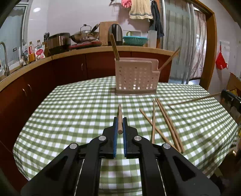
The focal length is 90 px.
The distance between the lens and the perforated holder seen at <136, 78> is 35 cm.
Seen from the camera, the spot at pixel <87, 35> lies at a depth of 71 cm.
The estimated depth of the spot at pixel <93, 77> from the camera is 76 cm.
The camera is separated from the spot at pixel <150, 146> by 7 cm.
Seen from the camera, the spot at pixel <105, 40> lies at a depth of 101 cm.
